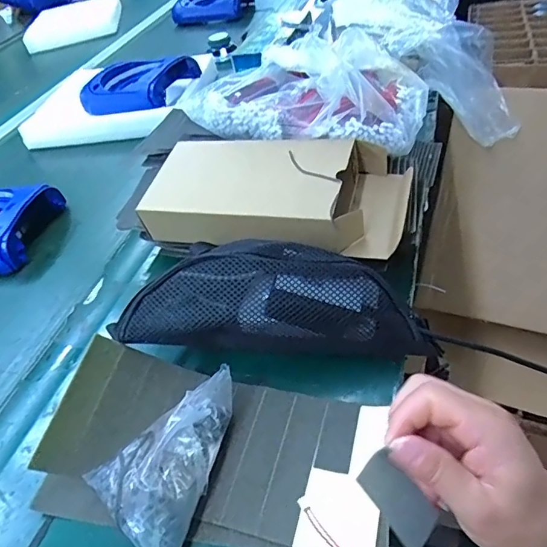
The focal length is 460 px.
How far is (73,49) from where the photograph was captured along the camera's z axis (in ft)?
4.340

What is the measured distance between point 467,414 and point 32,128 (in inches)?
36.42

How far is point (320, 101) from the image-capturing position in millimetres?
521

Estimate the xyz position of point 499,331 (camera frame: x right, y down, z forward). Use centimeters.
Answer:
(39.9, 10.2, 81.8)

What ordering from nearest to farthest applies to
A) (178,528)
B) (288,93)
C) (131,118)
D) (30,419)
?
(178,528) < (30,419) < (288,93) < (131,118)

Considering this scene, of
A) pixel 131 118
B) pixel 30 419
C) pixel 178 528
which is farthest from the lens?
pixel 131 118

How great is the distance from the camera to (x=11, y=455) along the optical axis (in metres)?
0.445

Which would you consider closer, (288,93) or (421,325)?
(421,325)

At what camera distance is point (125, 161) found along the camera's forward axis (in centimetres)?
86.9

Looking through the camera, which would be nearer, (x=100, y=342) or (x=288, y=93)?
(x=100, y=342)

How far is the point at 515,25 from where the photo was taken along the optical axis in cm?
105.0

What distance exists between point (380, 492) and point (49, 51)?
149.4cm

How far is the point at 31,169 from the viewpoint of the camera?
0.897m

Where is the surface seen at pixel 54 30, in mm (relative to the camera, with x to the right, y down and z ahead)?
(-622, -690, 1315)

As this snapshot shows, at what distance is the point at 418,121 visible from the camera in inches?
20.19

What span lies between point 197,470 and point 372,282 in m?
0.216

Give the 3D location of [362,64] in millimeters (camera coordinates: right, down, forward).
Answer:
(103, -242, 537)

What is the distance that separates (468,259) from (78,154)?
32.01 inches

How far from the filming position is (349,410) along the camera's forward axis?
403 mm

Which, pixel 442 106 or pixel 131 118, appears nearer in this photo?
pixel 442 106

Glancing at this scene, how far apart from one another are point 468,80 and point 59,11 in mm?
1207

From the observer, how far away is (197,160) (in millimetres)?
536

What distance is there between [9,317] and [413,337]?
50.5cm
